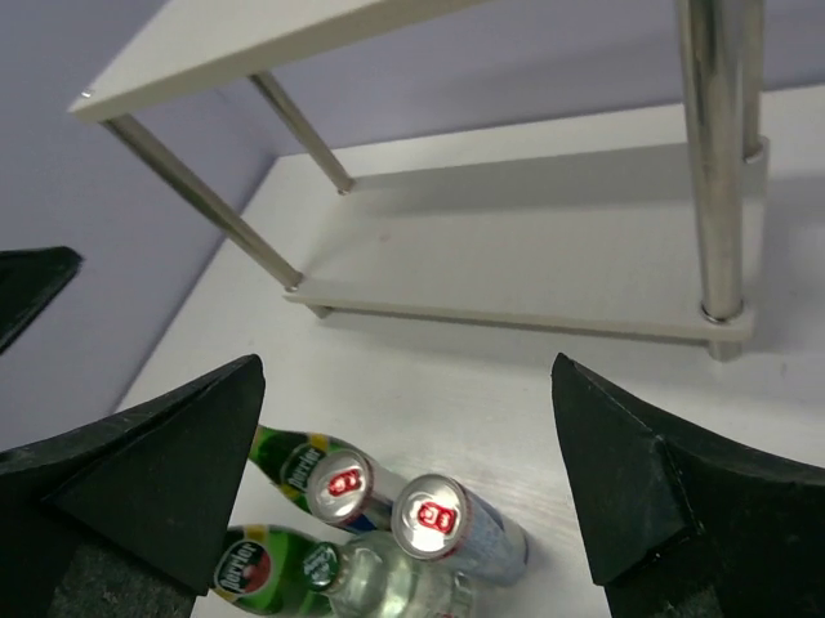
The estimated width of the can located at (445, 524) is 1.8 inches.
The picture puts the can located at (445, 524) at a depth of 12.1 inches.
